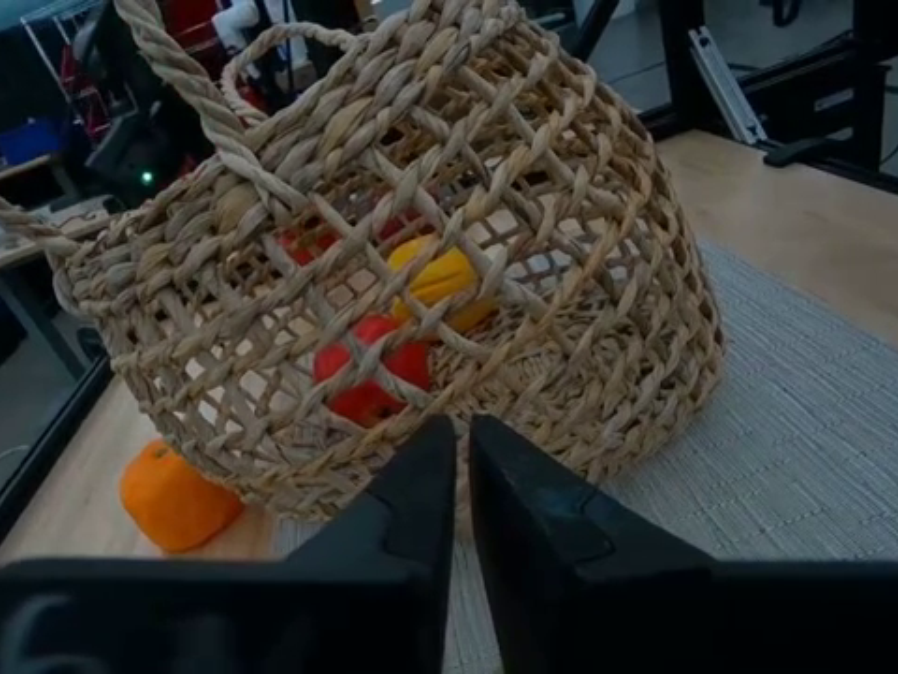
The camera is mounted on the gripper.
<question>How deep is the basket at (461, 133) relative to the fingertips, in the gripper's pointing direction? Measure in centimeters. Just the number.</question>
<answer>9.0</answer>
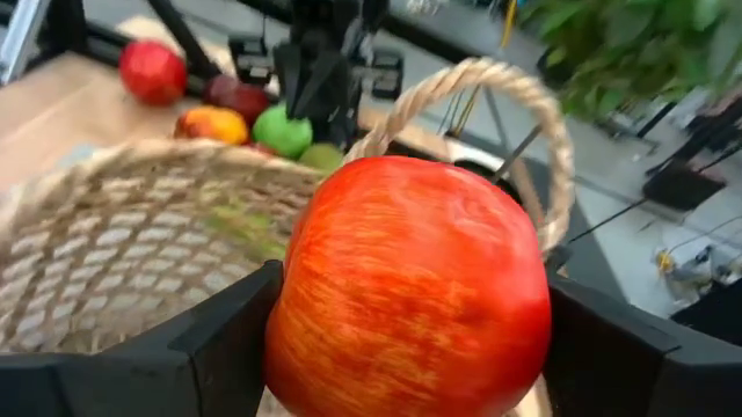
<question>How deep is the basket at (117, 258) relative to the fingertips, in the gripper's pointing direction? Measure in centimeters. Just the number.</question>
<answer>16.1</answer>
